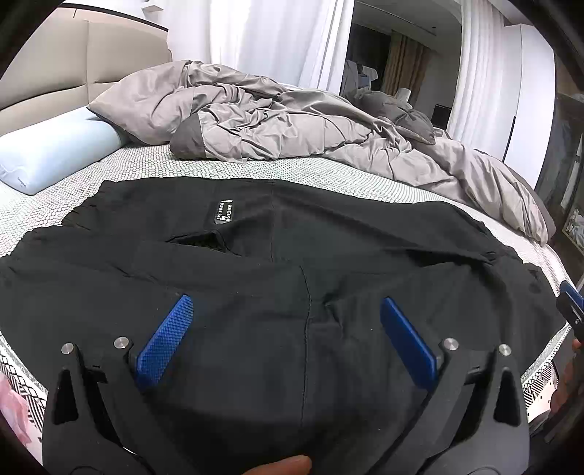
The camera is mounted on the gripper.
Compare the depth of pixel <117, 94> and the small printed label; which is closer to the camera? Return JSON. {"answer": "small printed label"}
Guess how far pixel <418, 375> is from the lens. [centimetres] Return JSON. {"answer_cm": 6.2}
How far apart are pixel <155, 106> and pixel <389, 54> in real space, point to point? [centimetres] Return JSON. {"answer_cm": 451.8}
